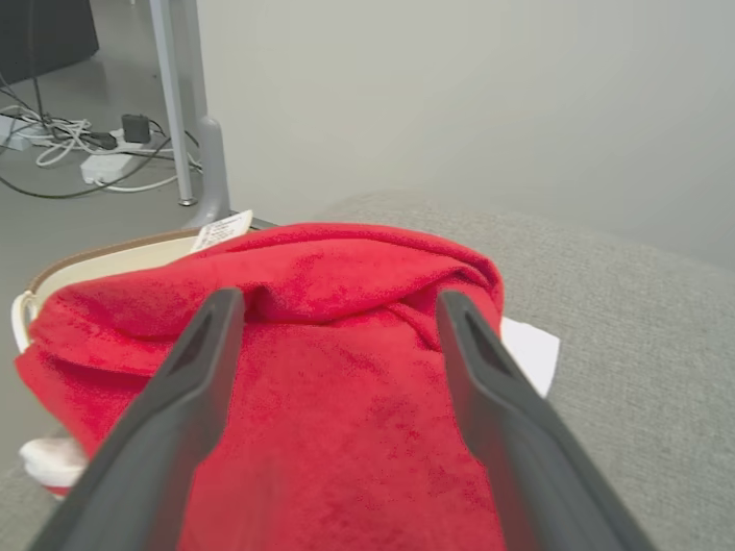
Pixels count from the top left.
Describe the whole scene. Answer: Two gripper fingers reach toward a bundle of soft cloth lying on a grey textured surface, with pale items partly visible around it. Behind it is a plain light panel, and at the upper left there is a metal leg and a tangle of cables on a grey floor.
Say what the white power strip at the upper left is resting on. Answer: The grey floor
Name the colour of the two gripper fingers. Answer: The gripper fingers are dark grey.
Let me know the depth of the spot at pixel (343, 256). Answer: 17.3 cm
